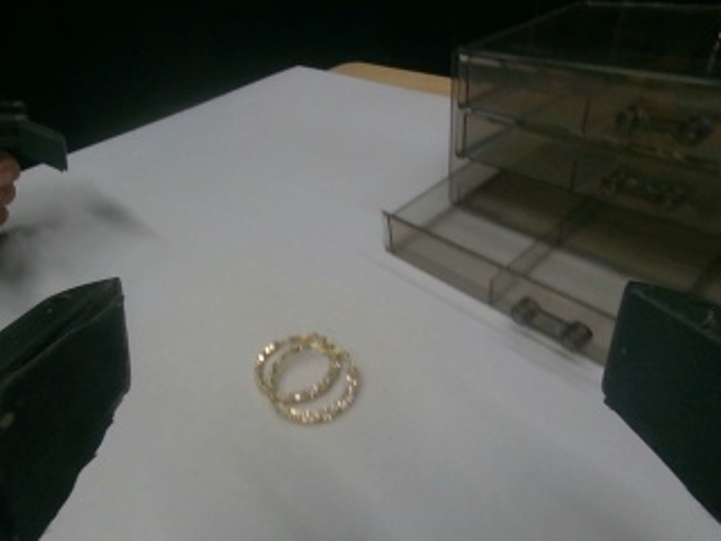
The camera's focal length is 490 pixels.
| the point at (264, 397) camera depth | 0.23 m |
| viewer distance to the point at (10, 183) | 0.34 m |
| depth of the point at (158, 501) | 0.20 m |
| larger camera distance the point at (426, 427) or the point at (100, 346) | the point at (426, 427) |
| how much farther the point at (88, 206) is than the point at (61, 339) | 0.35 m |
